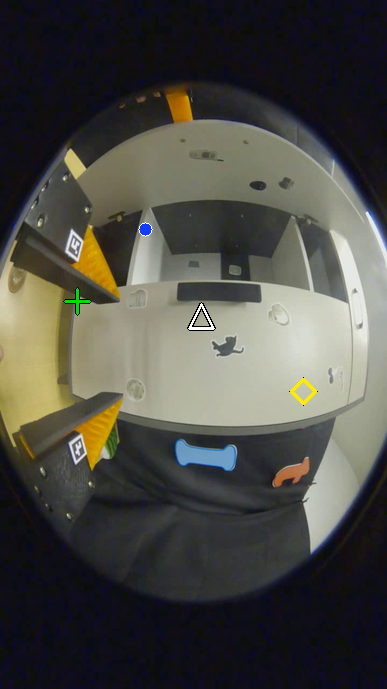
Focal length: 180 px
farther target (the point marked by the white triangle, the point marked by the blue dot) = the point marked by the blue dot
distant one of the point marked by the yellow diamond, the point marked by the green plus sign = the point marked by the green plus sign
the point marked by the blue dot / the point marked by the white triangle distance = 0.287 metres
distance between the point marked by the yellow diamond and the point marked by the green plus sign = 0.595 metres
